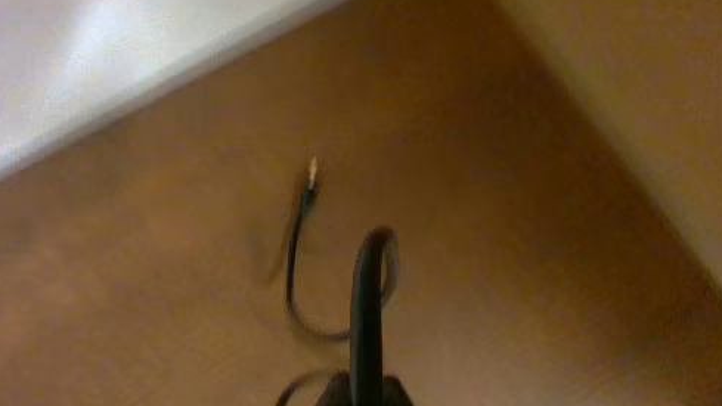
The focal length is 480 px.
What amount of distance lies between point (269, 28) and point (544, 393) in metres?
0.395

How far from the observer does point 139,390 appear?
0.371m

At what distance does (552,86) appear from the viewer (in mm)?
429

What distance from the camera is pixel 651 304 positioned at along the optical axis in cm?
37.5

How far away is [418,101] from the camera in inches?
16.92

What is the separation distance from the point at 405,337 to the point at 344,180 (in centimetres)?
13.9

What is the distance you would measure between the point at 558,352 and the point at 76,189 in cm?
42.5

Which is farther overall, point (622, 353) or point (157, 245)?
point (157, 245)

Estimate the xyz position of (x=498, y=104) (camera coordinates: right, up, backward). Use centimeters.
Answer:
(12.2, 8.8, -42.6)

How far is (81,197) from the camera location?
16.37 inches

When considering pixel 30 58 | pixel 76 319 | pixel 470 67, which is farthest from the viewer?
pixel 470 67

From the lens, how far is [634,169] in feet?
1.327

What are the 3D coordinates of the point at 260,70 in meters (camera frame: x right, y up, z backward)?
(-0.091, 0.121, -0.442)

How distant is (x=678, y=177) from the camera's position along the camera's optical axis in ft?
1.234

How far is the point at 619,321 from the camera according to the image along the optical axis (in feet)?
1.223

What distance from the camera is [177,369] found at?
37.4cm

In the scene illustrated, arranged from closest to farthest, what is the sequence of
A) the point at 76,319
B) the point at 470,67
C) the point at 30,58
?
the point at 30,58 < the point at 76,319 < the point at 470,67

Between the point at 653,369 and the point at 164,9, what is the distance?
0.477 meters

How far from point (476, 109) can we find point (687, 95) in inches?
6.22

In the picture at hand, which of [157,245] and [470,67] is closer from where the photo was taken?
[157,245]

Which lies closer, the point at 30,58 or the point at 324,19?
the point at 30,58

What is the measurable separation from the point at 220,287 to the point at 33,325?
15.5 centimetres

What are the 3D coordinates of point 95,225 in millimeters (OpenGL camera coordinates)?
(-225, -19, -408)
